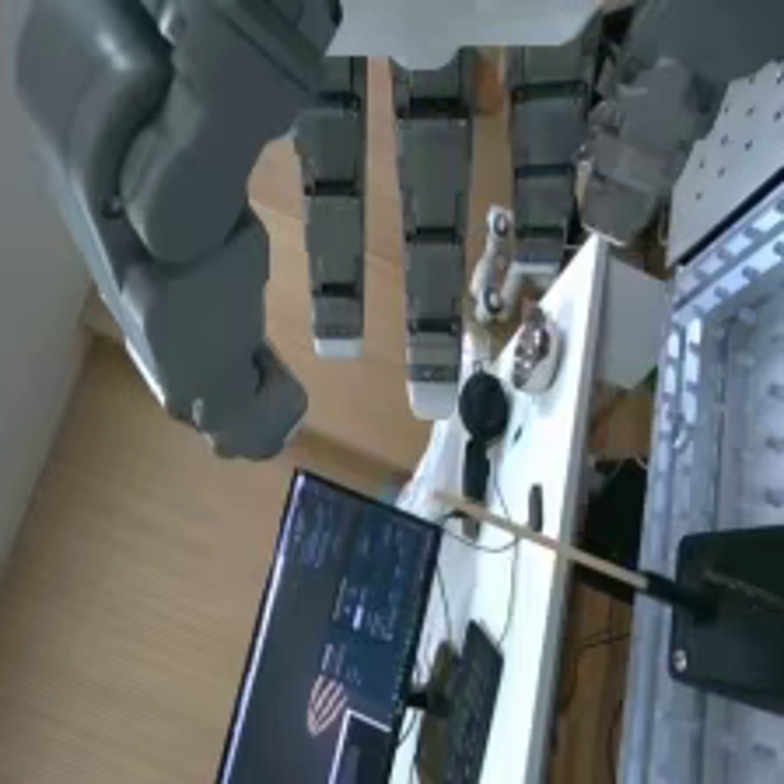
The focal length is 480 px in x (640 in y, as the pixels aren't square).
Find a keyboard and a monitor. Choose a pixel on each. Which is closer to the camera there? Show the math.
Keyboard: at (477, 680), depth ≈ 78.6 cm
Monitor: at (323, 687), depth ≈ 94.9 cm
Depths: 78.6 < 94.9
Closer to the camera: keyboard
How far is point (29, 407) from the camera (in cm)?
229.8
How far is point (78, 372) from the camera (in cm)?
264.3
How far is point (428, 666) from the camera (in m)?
1.112
